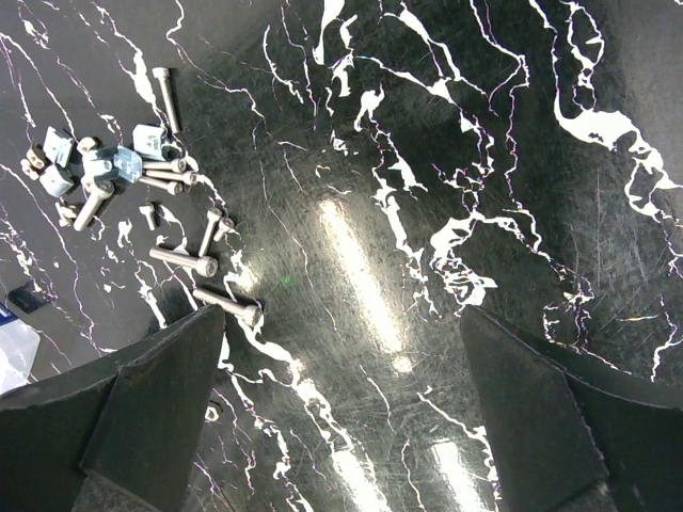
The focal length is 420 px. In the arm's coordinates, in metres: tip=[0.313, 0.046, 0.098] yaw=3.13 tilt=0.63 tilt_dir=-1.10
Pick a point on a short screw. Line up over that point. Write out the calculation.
Short screw: pixel (100, 191)
Spot straight below the gripper: (395, 247)
Gap right in the image ≈ -0.188 m
Gap up in the image ≈ 0.026 m
Image right, in the arm's axes = (cos(yaw), sin(yaw)) = (cos(3.13), sin(3.13)) = (-1.000, 0.012)
Image up, in the arm's axes = (-sin(yaw), cos(yaw)) = (-0.012, -1.000)
Move = gap right × image right + gap up × image up = -0.188 × (-1.000, 0.012) + 0.026 × (-0.012, -1.000) = (0.188, -0.028) m
Target = tip + move = (0.313, 0.046) + (0.188, -0.028) = (0.501, 0.018) m
Length of the move = √(0.188² + (-0.028)²) = 0.190 m
Lined up already (within 0.02 m)? 0.190 ≥ 0.02, so no
